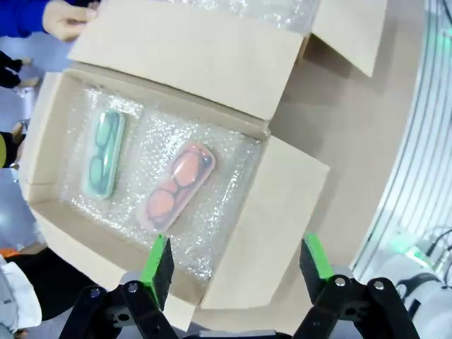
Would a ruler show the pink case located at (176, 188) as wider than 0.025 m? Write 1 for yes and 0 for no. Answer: 1
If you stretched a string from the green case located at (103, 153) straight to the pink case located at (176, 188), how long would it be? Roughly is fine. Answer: roughly 0.16 m
